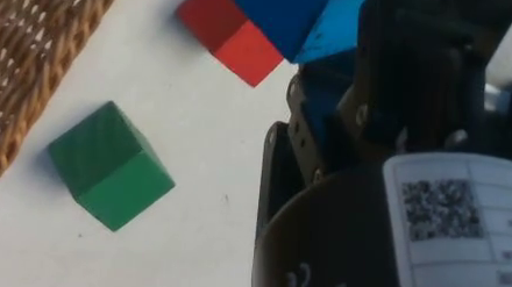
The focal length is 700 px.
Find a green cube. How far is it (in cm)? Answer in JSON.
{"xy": [107, 164], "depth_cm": 42.6}
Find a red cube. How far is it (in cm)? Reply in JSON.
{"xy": [214, 19], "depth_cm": 41.7}
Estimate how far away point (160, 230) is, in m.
0.566
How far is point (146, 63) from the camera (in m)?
0.450
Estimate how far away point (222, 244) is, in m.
0.629
